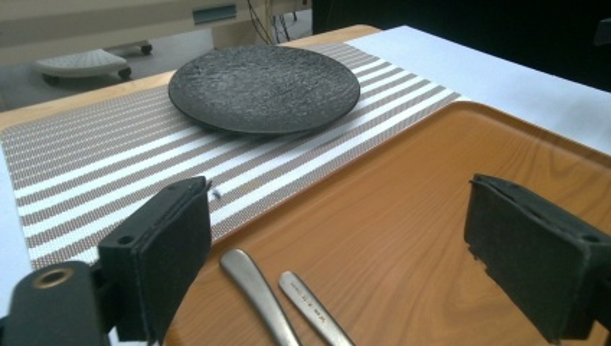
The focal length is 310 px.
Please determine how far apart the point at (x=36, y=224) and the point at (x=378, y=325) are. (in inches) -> 9.3 in
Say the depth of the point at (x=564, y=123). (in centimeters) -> 36.2 cm
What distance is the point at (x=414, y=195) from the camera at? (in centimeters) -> 25.3 cm
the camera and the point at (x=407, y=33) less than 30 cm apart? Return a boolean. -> false
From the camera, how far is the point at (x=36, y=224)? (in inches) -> 8.5 in
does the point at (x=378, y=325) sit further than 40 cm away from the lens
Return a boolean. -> false
